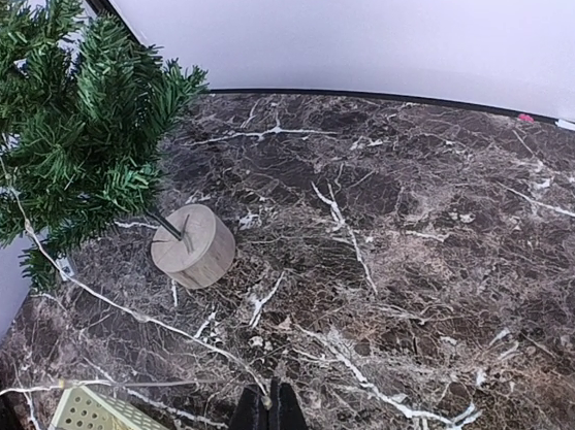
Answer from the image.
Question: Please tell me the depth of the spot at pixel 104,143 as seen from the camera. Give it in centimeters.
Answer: 22.4 centimeters

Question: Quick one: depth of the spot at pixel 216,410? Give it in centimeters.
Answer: 32.0 centimeters

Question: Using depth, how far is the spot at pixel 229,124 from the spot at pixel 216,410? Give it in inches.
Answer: 17.5 inches

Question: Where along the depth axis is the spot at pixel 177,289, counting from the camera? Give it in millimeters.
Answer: 428 millimeters

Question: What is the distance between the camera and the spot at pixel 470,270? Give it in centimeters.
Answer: 31.2 centimeters

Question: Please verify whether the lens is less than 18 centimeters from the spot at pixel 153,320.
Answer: No

